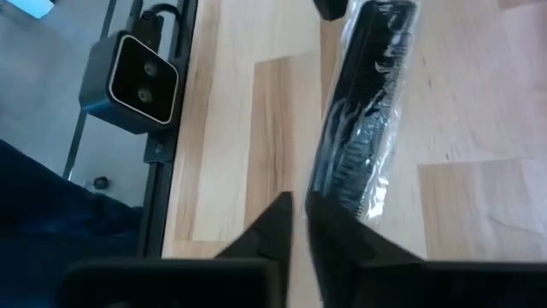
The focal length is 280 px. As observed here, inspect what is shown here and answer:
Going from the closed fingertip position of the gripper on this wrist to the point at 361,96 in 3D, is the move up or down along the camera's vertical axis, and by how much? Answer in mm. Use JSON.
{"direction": "up", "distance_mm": 41}

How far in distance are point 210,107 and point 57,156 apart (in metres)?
1.820

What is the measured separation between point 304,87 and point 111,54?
0.350 feet

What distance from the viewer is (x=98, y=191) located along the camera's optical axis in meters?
1.344

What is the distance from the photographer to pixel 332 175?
10.5 cm

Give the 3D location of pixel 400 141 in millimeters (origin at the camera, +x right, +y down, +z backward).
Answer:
(60, -6, -131)

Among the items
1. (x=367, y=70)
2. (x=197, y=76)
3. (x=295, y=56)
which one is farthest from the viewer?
(x=197, y=76)

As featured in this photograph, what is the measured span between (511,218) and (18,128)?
96.96 inches

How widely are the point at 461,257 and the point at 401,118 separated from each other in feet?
0.212

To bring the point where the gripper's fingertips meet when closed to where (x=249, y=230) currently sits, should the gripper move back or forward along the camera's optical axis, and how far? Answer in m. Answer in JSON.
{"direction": "back", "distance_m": 0.037}

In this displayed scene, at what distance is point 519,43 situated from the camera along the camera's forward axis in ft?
0.406

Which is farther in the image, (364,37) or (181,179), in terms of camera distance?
(181,179)

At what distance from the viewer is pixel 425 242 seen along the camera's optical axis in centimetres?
11.6

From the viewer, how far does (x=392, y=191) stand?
12.6 centimetres

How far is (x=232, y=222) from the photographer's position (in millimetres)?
152

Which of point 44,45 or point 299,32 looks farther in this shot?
point 44,45

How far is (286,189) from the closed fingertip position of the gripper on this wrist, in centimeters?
3.7

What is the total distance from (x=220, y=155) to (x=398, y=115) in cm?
10.1

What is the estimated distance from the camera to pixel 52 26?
2.044 meters

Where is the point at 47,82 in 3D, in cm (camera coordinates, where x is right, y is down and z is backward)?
(-152.2, -48.6, -184.0)

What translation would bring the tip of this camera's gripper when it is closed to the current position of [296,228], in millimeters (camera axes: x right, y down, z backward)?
(0, 18, -29)

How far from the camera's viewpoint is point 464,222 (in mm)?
113

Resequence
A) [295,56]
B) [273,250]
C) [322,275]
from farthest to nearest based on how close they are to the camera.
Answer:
[295,56]
[322,275]
[273,250]

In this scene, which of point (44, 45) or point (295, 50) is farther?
point (44, 45)

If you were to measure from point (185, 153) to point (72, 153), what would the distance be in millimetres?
1715

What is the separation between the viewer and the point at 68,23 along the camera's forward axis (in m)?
1.961

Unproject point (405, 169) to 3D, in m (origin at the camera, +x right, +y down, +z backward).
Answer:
(0.060, 0.007, -0.127)
